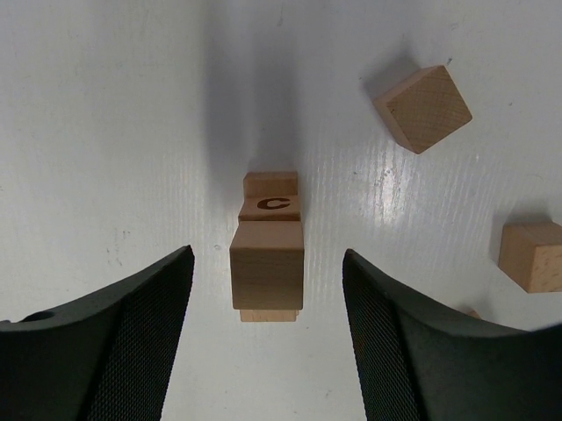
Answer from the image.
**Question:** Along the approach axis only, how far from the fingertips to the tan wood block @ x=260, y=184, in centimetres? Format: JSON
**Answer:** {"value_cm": 5.0}

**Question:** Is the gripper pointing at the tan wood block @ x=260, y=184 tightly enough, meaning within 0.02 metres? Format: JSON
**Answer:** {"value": true}

